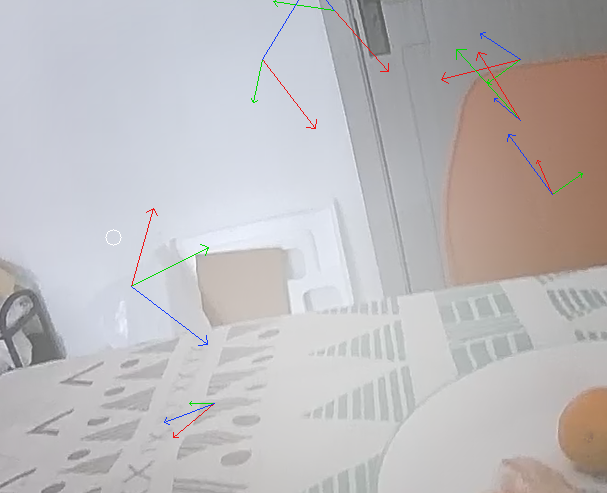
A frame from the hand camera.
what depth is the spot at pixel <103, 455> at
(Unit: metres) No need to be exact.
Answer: 0.4 m
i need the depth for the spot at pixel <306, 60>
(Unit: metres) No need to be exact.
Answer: 1.7 m
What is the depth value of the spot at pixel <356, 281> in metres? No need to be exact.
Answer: 1.9 m
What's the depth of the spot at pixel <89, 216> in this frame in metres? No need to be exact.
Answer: 1.9 m
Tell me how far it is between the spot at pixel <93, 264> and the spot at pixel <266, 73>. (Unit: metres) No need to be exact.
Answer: 0.7 m
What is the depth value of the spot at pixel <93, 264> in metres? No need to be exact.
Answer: 1.9 m
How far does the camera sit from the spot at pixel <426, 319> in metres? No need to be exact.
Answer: 0.5 m
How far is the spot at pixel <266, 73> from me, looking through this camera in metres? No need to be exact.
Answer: 1.7 m
